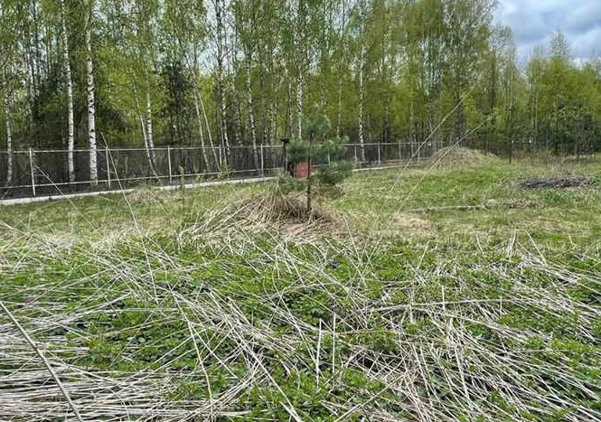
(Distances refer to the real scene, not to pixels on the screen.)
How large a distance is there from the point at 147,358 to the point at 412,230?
3816mm

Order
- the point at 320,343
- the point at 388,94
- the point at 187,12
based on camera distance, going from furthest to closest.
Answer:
the point at 388,94, the point at 187,12, the point at 320,343

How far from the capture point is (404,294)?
10.2 feet

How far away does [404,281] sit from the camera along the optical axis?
333 cm

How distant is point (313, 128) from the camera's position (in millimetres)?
5507

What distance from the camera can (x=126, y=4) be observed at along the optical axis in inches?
478

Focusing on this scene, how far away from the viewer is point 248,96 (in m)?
17.4

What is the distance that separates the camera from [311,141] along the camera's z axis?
18.6ft

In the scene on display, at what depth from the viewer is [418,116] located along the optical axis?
91.0 ft

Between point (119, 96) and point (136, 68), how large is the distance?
0.93 meters

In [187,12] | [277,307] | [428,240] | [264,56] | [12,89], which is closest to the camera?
[277,307]

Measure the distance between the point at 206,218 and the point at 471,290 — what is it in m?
3.06

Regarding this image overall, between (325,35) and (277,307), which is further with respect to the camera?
(325,35)

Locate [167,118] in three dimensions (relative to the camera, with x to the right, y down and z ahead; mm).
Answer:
(-5304, -3752, 17460)

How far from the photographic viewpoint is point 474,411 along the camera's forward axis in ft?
6.40

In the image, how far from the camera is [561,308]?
9.41ft

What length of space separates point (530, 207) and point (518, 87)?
2610 centimetres

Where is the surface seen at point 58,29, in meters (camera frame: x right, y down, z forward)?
(-6.86, -5.18, 12.11)

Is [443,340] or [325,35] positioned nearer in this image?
[443,340]

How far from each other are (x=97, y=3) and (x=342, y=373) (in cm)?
1288

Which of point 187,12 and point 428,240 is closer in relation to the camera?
point 428,240

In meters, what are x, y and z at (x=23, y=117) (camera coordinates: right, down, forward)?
(-8.60, -2.95, 13.53)

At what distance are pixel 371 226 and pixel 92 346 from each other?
3471mm
